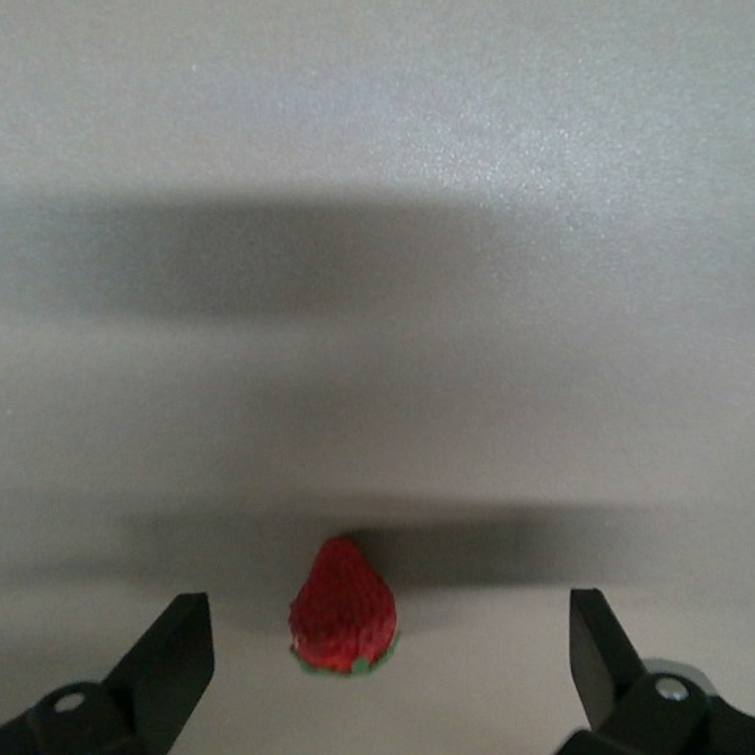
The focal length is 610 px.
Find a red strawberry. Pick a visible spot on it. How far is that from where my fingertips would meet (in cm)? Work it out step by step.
Where the fingertips would meet: pixel (391, 601), depth ≈ 16.4 cm
Red strawberry: pixel (342, 620), depth ≈ 17.0 cm
Forward = object depth − fingertip depth = 17.0 − 16.4 = 0.6 cm
Right of the fingertips ≈ -1.4 cm
Down from the fingertips ≈ 0.8 cm
Total distance = √(forward² + right² + down²) = √(0.6² + (-1.4)² + 0.8²) = 1.7 cm
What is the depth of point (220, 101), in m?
0.150
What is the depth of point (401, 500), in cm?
18.2
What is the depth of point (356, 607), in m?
0.173
